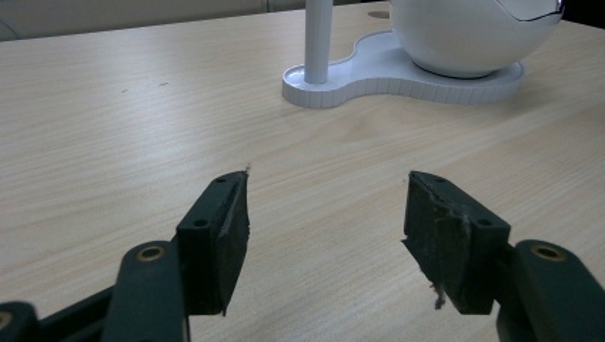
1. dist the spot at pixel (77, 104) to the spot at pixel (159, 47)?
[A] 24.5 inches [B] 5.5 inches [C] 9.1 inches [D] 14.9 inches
B
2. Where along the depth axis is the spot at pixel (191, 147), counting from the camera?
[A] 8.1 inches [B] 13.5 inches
A
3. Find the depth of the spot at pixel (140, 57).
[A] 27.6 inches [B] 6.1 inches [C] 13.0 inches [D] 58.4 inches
C
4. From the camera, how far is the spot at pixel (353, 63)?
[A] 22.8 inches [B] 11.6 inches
B
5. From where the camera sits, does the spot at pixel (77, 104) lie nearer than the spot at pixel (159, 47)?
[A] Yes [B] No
A
